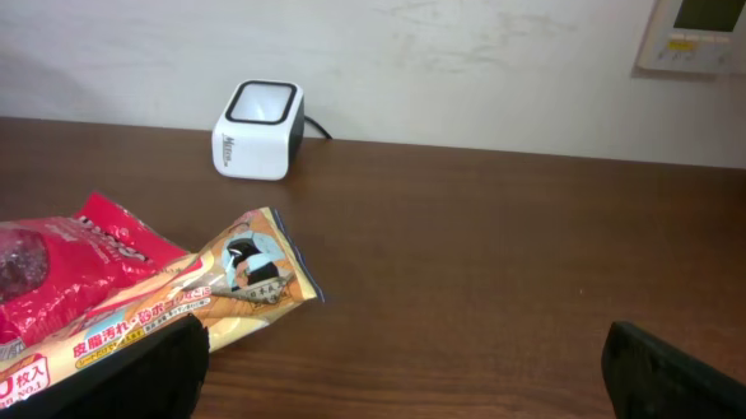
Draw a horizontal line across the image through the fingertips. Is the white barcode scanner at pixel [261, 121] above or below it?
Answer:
Above.
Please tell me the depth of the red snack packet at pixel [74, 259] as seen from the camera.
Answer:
Approximately 27.9 centimetres.
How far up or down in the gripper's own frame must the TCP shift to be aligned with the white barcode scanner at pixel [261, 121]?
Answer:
6.0 centimetres down.
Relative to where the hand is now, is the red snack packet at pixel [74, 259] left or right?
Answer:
Left.
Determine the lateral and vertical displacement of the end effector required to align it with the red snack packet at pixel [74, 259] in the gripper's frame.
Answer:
22.6 centimetres to the left, 8.9 centimetres down.
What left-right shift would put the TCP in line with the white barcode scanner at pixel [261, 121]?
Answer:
17.2 centimetres to the left.
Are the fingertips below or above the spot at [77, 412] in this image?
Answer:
Above.
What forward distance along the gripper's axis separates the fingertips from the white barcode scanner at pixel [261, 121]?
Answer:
Approximately 40.6 centimetres.
